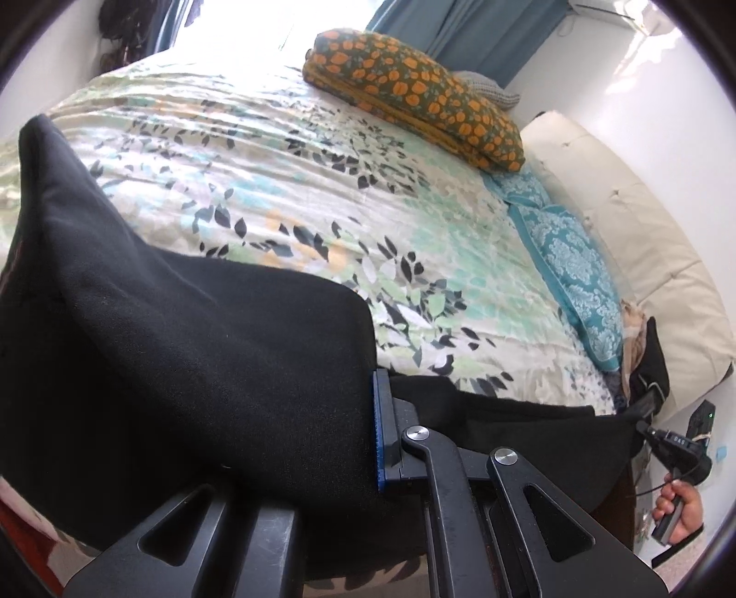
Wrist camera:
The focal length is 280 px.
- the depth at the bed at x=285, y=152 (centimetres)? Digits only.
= 44.0
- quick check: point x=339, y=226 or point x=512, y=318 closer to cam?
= point x=339, y=226
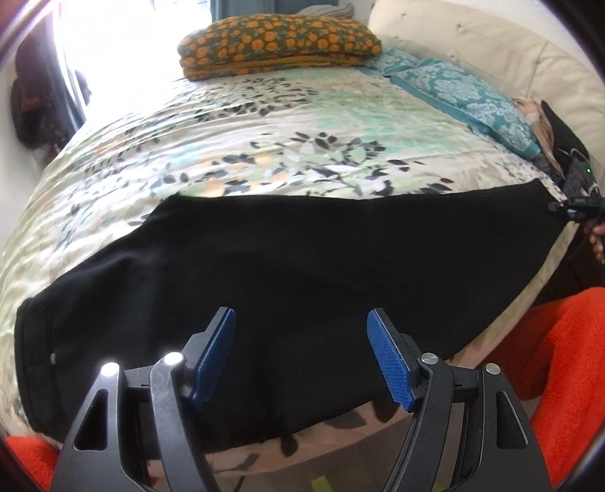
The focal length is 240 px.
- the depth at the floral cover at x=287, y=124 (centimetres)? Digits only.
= 44.7
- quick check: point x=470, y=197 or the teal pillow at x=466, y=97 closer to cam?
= point x=470, y=197
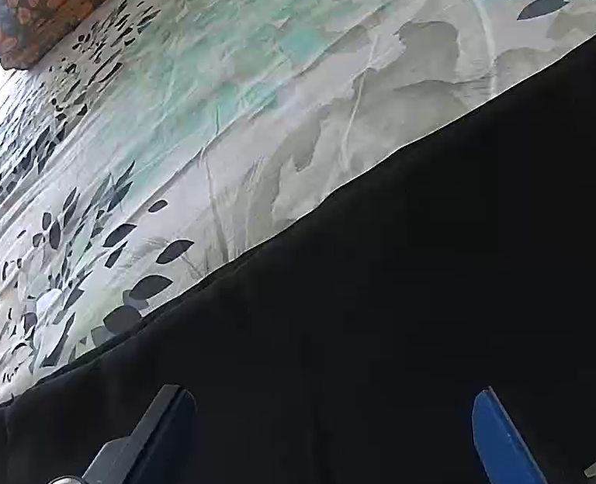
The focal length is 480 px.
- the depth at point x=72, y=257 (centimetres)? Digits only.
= 40.0
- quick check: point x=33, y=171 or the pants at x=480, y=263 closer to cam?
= pants at x=480, y=263
